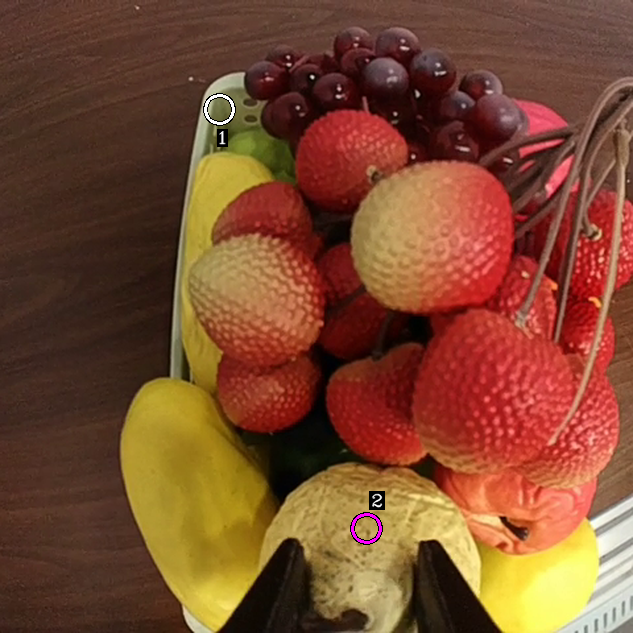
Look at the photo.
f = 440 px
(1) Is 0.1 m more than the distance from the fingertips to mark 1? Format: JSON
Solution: {"answer": false}
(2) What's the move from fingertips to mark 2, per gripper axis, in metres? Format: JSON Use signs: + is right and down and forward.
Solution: {"right_m": 0.001, "down_m": -0.008, "forward_m": 0.003}
